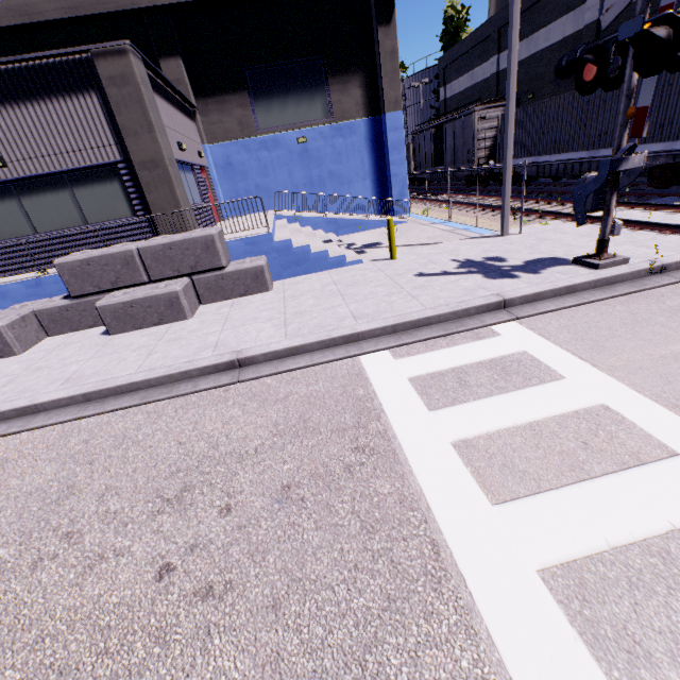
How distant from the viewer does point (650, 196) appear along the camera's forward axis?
12.5 meters

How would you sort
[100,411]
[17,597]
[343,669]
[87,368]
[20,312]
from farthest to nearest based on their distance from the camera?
[20,312], [87,368], [100,411], [17,597], [343,669]

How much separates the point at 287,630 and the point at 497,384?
359 centimetres

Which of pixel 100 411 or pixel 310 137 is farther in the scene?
pixel 310 137

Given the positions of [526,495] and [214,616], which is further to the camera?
[526,495]

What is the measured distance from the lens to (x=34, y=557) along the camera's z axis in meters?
3.32

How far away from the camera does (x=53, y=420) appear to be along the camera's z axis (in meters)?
5.47

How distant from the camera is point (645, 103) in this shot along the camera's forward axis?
18.5 feet

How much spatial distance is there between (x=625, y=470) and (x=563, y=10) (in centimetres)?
2776

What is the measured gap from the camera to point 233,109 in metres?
16.6

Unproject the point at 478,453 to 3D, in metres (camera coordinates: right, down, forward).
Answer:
(1.46, 1.19, 3.57)

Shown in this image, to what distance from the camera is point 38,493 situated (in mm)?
4117

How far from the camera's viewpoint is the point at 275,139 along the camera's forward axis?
17.4 m

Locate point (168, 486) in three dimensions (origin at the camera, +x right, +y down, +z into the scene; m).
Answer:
(-1.96, 1.67, 3.88)

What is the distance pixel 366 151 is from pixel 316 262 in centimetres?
1135

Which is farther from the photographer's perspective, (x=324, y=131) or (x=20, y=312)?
(x=324, y=131)

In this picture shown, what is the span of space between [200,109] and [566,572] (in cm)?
2065

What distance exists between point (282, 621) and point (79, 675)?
1.45 meters

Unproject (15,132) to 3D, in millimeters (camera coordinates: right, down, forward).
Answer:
(-8816, -5642, 9234)

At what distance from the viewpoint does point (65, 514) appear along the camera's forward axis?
12.3 ft

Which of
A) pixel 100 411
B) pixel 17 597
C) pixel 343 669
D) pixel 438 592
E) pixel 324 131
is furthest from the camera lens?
pixel 324 131

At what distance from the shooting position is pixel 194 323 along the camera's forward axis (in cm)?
802

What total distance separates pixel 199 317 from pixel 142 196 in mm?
4953
